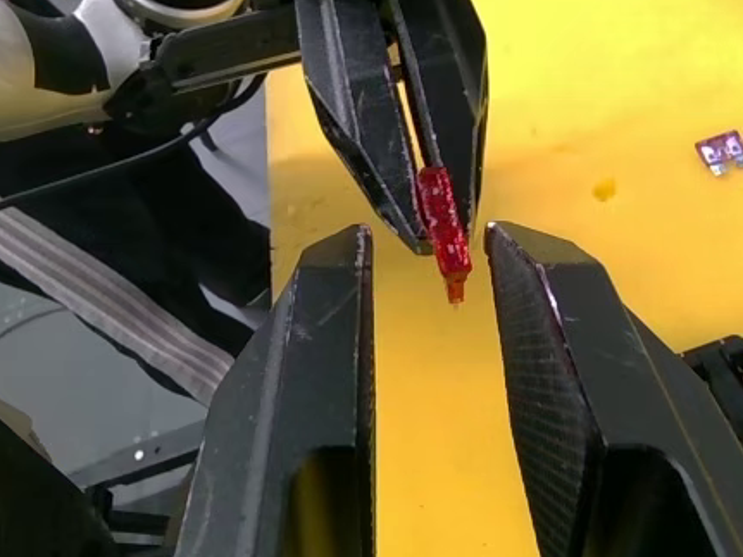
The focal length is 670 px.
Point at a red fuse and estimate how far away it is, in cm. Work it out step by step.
Location: (433, 185)
Edges: (426, 167), (463, 288)
Size in pixels = √((463 − 426)² + (288 − 167)²) = 127 px
Real size ≈ 2.2 cm
Distance from the camera = focal length × real size ÷ size in pixels = 670 × 2.2 ÷ 127 = 11.6 cm
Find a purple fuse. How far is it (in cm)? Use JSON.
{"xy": [721, 150], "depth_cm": 30.3}
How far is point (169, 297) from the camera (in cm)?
97.2
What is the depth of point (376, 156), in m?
0.12
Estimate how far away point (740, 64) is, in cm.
33.6
